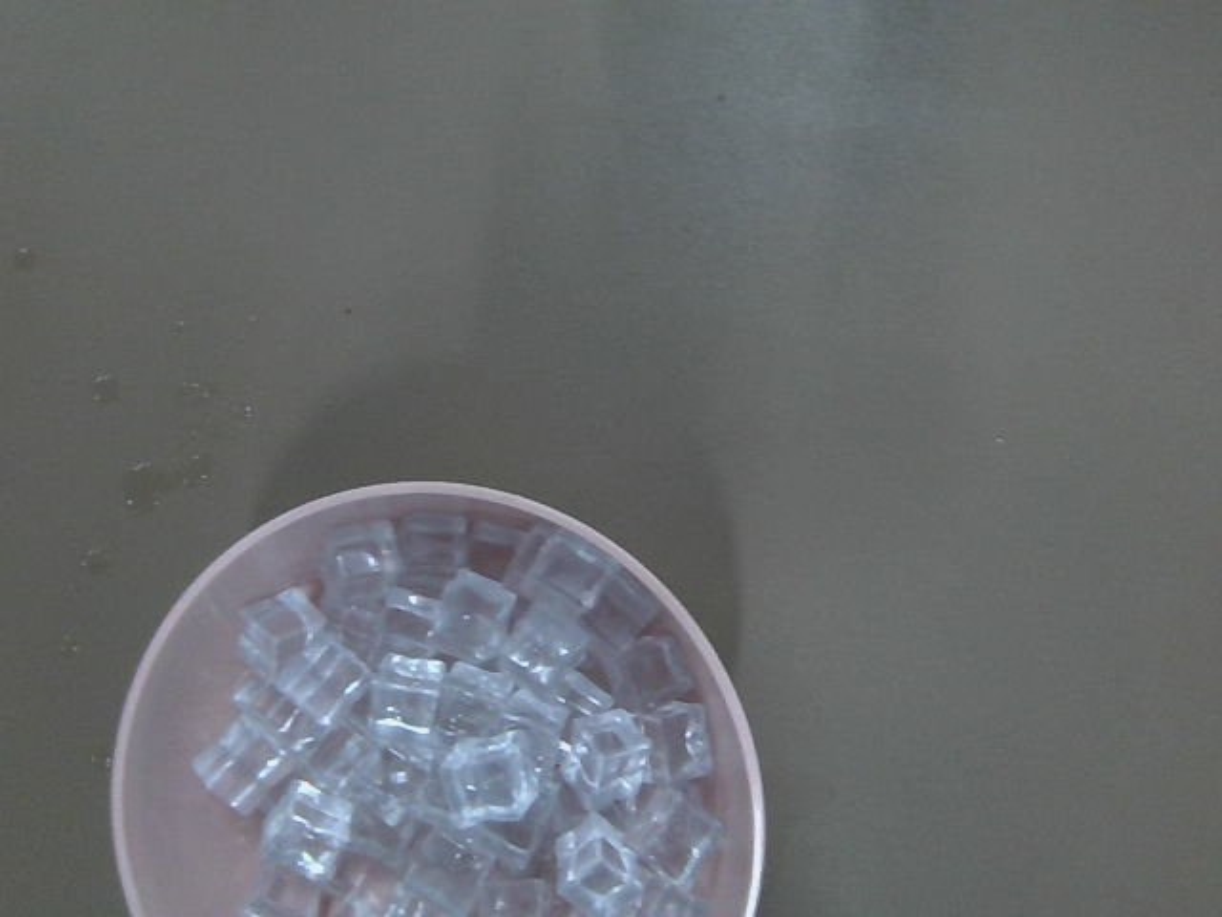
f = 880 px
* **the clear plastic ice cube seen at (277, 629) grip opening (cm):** 3.0
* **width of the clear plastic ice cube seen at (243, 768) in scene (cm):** 2.5
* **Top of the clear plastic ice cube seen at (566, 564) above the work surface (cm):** 8.2
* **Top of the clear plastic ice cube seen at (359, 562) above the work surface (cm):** 6.3
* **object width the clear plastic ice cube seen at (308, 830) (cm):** 2.8
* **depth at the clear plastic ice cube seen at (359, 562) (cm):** 30.5
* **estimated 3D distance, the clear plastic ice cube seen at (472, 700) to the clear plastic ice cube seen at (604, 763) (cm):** 5.0
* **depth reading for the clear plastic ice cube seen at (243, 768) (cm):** 30.4
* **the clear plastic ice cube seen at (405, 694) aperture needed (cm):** 2.3
